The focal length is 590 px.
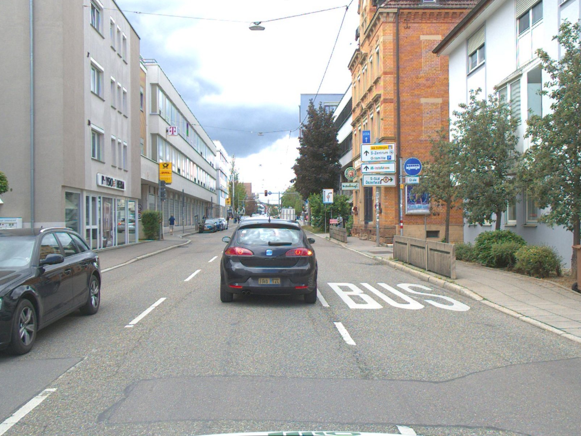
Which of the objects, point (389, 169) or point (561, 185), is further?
point (389, 169)

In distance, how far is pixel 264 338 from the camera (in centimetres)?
744

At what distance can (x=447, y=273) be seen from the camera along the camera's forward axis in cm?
1446

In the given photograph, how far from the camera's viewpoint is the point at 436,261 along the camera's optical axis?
15.4m

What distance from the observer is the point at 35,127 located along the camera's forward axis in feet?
70.8

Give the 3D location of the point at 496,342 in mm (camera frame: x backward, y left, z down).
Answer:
(-7500, -2616, 1512)

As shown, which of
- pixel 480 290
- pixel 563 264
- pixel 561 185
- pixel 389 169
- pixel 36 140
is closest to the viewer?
pixel 480 290

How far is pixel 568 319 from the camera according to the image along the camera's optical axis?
29.5 feet

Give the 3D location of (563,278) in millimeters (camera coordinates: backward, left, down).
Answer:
(-13113, -6072, 1288)

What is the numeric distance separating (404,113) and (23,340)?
84.6 ft

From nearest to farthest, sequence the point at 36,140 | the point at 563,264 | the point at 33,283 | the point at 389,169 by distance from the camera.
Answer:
the point at 33,283 → the point at 563,264 → the point at 36,140 → the point at 389,169

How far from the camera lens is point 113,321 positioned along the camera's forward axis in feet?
30.0

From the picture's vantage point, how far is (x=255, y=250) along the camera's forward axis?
9.67 meters

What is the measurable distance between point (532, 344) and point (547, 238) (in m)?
10.5

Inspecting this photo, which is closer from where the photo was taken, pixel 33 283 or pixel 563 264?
pixel 33 283

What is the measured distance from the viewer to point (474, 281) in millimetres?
13227

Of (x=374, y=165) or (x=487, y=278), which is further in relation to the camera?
(x=374, y=165)

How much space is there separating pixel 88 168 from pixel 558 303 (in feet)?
64.2

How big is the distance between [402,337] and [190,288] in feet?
21.4

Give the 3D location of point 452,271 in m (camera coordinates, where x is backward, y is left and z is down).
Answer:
(-14.02, -3.87, 1.21)

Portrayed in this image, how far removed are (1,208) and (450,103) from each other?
61.6 feet

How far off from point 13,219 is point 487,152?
54.7ft

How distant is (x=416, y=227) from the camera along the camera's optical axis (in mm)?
30430
